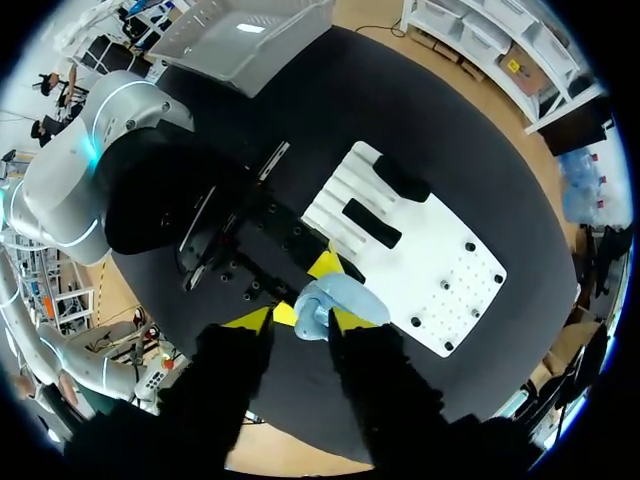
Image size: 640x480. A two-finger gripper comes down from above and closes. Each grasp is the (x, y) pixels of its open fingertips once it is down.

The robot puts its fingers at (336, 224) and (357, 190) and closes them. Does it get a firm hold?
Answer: Yes

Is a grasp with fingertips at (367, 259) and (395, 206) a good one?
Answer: Yes

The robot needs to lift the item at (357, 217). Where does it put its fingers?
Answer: [[358, 238], [379, 208]]

